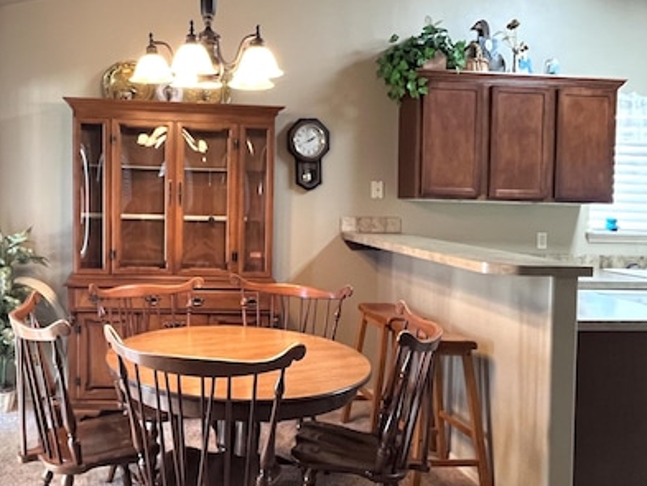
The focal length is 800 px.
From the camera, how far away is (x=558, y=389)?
2950mm

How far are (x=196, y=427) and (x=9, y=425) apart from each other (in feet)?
3.35

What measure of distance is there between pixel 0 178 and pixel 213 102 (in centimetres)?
138

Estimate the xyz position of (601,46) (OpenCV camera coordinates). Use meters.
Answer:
(1.83, -1.29, 5.38)

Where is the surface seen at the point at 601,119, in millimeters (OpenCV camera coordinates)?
(1720, -760, 5024)

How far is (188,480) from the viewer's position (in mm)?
2331

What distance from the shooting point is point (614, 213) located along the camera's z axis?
5.48 m

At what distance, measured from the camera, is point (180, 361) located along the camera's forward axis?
2104 millimetres

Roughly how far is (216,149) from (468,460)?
2.35 meters

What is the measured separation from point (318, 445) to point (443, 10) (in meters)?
3.43

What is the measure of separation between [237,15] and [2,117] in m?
1.56

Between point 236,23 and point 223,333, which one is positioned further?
point 236,23

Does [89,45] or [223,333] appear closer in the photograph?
[223,333]

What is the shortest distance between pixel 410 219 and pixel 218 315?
1484 millimetres

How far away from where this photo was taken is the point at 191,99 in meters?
4.80

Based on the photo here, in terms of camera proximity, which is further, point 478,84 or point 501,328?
point 478,84

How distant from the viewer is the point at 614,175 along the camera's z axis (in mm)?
5312

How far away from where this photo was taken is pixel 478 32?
504 centimetres

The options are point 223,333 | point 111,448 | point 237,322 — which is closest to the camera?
point 111,448

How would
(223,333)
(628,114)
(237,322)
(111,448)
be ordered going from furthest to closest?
(628,114), (237,322), (223,333), (111,448)

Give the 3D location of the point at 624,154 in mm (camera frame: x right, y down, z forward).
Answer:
(2027, -594, 5456)

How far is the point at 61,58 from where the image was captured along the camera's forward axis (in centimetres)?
486

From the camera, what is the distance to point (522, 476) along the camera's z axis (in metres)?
3.16
